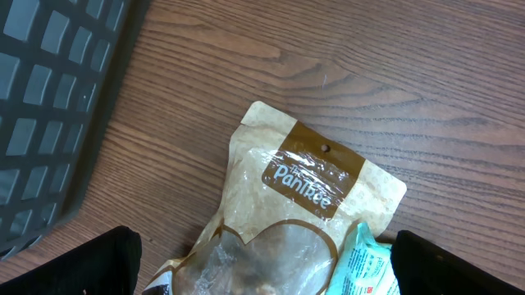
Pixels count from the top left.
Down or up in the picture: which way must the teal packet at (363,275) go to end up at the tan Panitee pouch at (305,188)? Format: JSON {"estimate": "up"}
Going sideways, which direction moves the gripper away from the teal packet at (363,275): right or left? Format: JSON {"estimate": "left"}
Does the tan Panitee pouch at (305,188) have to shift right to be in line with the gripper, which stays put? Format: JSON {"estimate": false}
